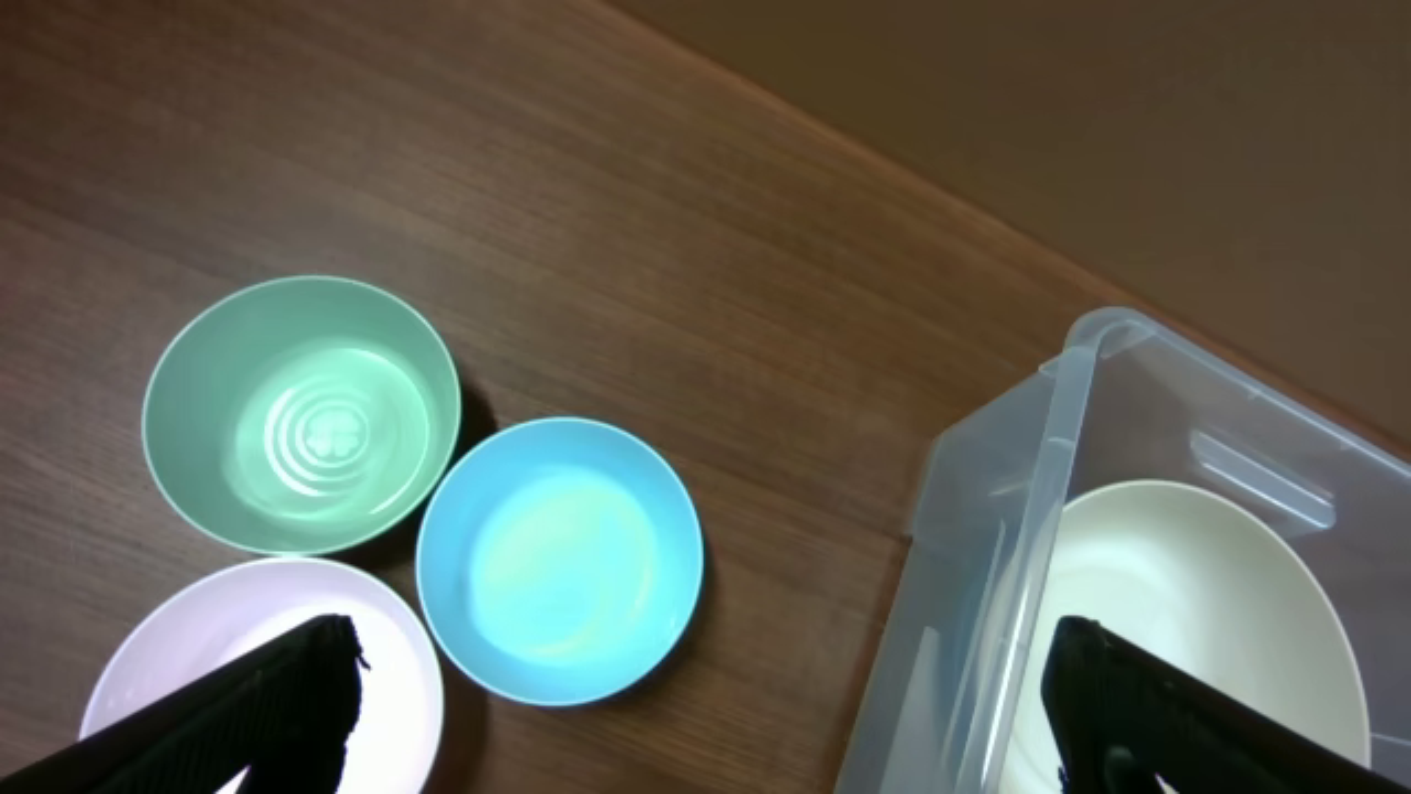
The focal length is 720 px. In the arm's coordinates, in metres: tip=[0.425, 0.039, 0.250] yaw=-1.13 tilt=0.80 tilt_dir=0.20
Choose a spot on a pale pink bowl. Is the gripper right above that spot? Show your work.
Pale pink bowl: at (267, 594)
Where the gripper would land: (568, 637)
Error right in the image ~ -0.124 m
Error up in the image ~ 0.016 m
Image right, in the arm's axes = (cos(yaw), sin(yaw)) = (cos(-1.13), sin(-1.13)) = (0.427, -0.904)
Image up, in the arm's axes = (-sin(yaw), cos(yaw)) = (0.904, 0.427)
Move = error right * image right + error up * image up = -0.124 * (0.427, -0.904) + 0.016 * (0.904, 0.427) = (-0.038, 0.119) m
Target = tip + move = (0.425, 0.039) + (-0.038, 0.119) = (0.387, 0.158) m
Length of the move = sqrt((-0.038)**2 + 0.119**2) = 0.125 m
Lined up (within 0.02 m)? 0.125 >= 0.02, so no
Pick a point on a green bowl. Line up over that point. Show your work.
Green bowl: at (300, 409)
Where the gripper would land: (568, 637)
Error right in the image ~ -0.133 m
Error up in the image ~ 0.102 m
Image right, in the arm's axes = (cos(yaw), sin(yaw)) = (cos(-1.13), sin(-1.13)) = (0.427, -0.904)
Image up, in the arm's axes = (-sin(yaw), cos(yaw)) = (0.904, 0.427)
Move = error right * image right + error up * image up = -0.133 * (0.427, -0.904) + 0.102 * (0.904, 0.427) = (0.035, 0.164) m
Target = tip + move = (0.425, 0.039) + (0.035, 0.164) = (0.460, 0.203) m
Length of the move = sqrt(0.035**2 + 0.164**2) = 0.168 m
Lined up already (within 0.02 m)? 0.168 >= 0.02, so no
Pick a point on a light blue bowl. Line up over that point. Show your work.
Light blue bowl: at (561, 552)
Where the gripper would land: (568, 637)
Error right in the image ~ -0.007 m
Error up in the image ~ 0.040 m
Image right, in the arm's axes = (cos(yaw), sin(yaw)) = (cos(-1.13), sin(-1.13)) = (0.427, -0.904)
Image up, in the arm's axes = (-sin(yaw), cos(yaw)) = (0.904, 0.427)
Move = error right * image right + error up * image up = -0.007 * (0.427, -0.904) + 0.040 * (0.904, 0.427) = (0.033, 0.023) m
Target = tip + move = (0.425, 0.039) + (0.033, 0.023) = (0.458, 0.062) m
Length of the move = sqrt(0.033**2 + 0.023**2) = 0.040 m
Lined up already (within 0.02 m)? 0.040 >= 0.02, so no
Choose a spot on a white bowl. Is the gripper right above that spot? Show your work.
White bowl: at (1173, 565)
Where the gripper would land: (568, 637)
Error right in the image ~ 0.301 m
Error up in the image ~ 0.038 m
Image right, in the arm's axes = (cos(yaw), sin(yaw)) = (cos(-1.13), sin(-1.13)) = (0.427, -0.904)
Image up, in the arm's axes = (-sin(yaw), cos(yaw)) = (0.904, 0.427)
Move = error right * image right + error up * image up = 0.301 * (0.427, -0.904) + 0.038 * (0.904, 0.427) = (0.163, -0.256) m
Target = tip + move = (0.425, 0.039) + (0.163, -0.256) = (0.588, -0.217) m
Length of the move = sqrt(0.163**2 + (-0.256)**2) = 0.303 m
Lined up (within 0.02 m)? 0.303 >= 0.02, so no
